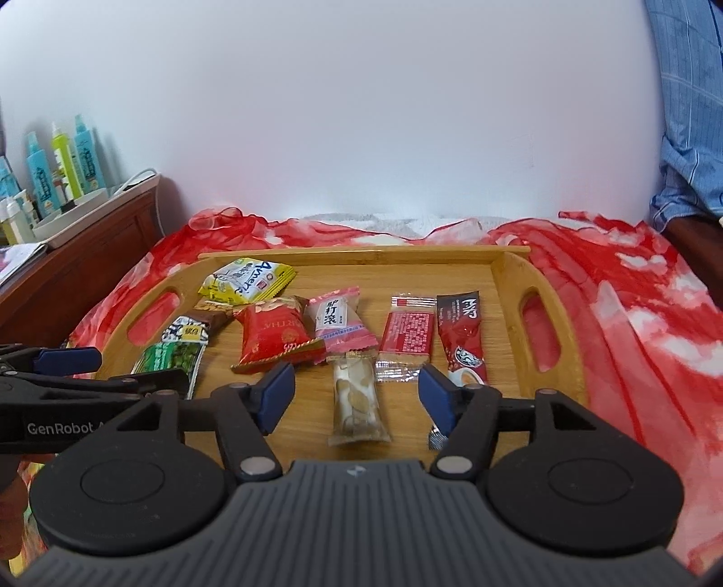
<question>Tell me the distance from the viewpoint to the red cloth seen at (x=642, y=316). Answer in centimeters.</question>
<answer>23.3 cm.</answer>
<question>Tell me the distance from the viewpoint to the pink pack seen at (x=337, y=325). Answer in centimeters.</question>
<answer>23.9 cm.</answer>
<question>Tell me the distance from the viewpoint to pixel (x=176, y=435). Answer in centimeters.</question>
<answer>6.3 cm.</answer>
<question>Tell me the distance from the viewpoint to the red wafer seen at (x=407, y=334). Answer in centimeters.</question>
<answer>24.3 cm.</answer>
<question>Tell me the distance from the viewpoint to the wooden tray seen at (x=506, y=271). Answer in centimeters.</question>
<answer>28.9 cm.</answer>
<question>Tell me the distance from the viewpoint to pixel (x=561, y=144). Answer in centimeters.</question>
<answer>44.2 cm.</answer>
